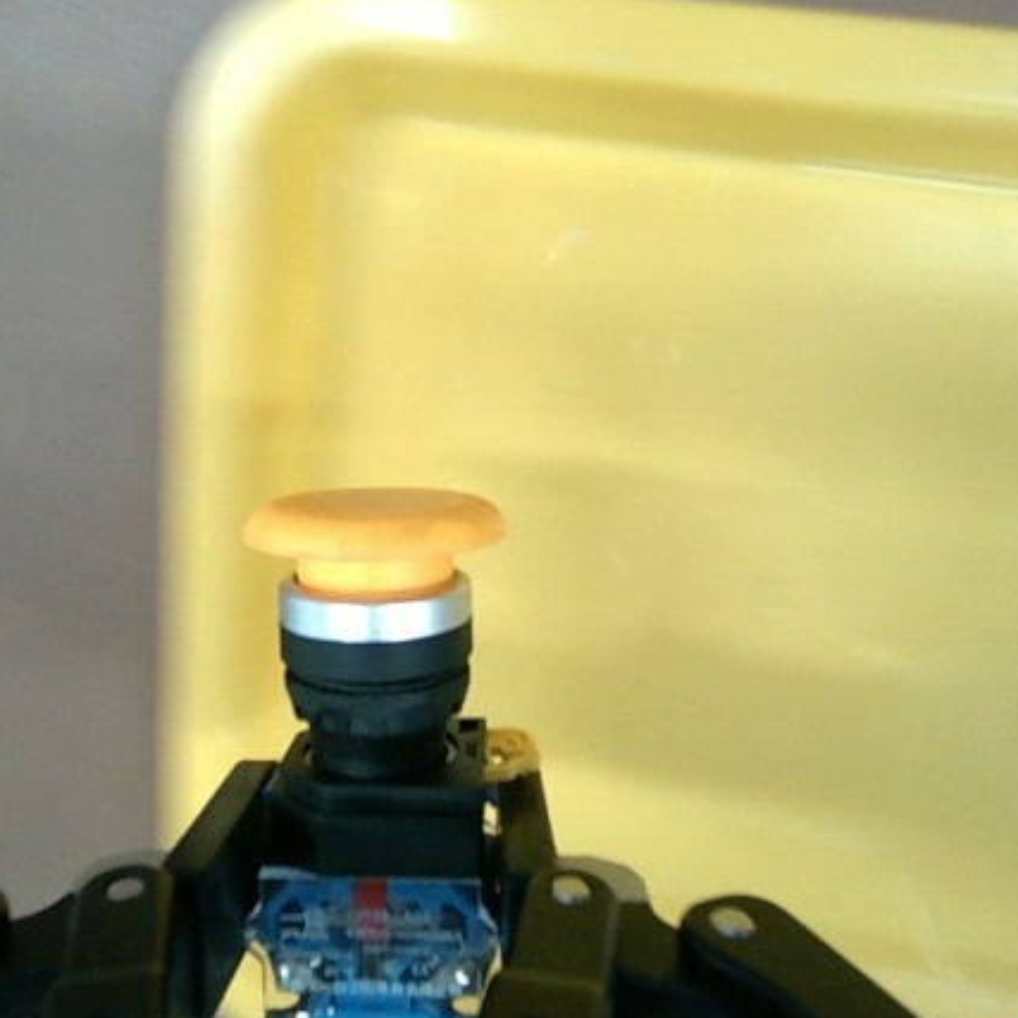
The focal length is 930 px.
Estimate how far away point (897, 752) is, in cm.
22.6
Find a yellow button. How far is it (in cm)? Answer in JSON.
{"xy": [377, 544], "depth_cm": 13.3}
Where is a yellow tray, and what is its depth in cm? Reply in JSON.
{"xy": [802, 318], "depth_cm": 19.9}
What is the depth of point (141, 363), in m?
0.226
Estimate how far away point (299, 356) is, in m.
0.217
